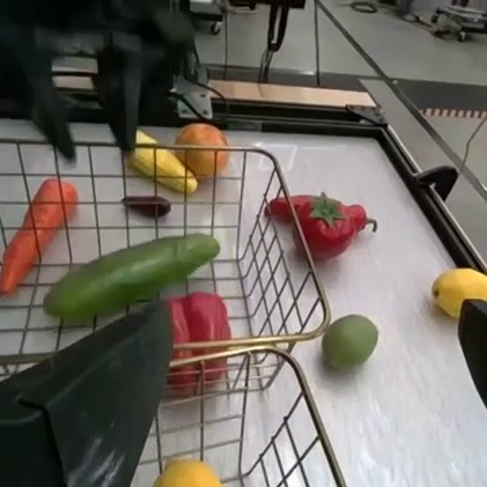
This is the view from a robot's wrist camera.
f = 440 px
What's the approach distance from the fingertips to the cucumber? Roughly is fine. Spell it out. Twenty-six centimetres.
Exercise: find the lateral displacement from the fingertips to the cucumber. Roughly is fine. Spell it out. Left fourteen centimetres.
